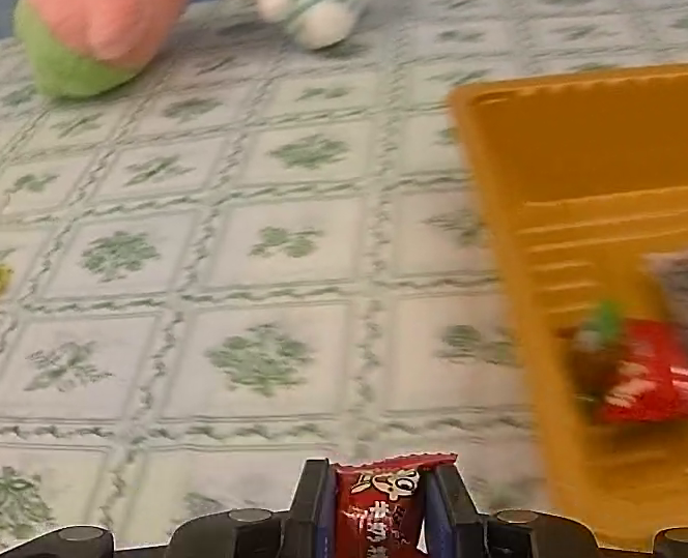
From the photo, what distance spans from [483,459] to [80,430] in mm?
174

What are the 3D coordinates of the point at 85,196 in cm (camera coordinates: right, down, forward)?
(-16.6, -5.4, 47.9)

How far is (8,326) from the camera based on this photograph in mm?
393

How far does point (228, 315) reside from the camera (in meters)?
0.370

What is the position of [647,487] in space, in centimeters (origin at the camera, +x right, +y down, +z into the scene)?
(10.6, 7.3, 25.2)

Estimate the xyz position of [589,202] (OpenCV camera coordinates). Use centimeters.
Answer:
(12.9, -4.1, 39.5)

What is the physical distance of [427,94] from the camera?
51.0 centimetres

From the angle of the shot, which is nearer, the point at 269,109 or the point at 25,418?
the point at 25,418

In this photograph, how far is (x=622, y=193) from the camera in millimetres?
395

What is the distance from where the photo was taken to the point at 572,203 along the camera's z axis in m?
0.397

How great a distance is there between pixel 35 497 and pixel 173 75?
41.3 cm

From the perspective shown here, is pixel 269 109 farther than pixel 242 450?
Yes

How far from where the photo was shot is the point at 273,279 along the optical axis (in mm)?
386

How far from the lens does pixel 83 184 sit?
1.618 feet

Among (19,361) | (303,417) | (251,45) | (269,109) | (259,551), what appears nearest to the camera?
(259,551)

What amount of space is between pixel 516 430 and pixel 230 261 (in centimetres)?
18.3

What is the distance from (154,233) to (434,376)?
0.198 meters

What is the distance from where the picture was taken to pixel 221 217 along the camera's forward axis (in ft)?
1.427

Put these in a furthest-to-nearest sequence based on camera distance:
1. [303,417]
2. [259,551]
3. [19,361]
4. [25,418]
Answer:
[19,361]
[25,418]
[303,417]
[259,551]

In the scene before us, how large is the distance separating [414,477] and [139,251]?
328 mm

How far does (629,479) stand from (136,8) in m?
0.455

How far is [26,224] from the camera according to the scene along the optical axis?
46.9 centimetres

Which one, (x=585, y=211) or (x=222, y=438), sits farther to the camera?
(x=585, y=211)
